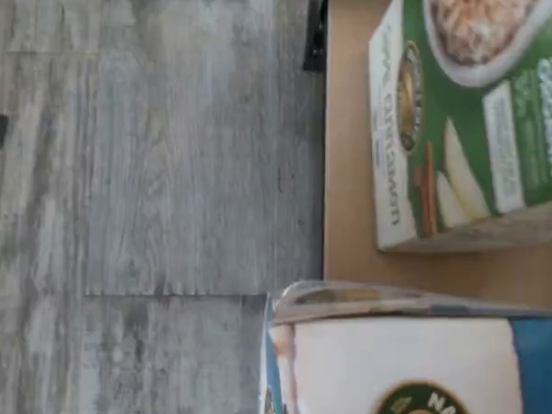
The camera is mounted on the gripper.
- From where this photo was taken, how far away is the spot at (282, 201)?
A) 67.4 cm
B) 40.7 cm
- B
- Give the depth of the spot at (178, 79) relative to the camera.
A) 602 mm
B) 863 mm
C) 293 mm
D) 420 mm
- D
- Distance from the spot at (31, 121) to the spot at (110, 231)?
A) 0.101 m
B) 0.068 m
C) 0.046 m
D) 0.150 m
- A
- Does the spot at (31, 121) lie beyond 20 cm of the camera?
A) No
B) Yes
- B
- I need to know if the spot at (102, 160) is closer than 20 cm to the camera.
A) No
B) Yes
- A
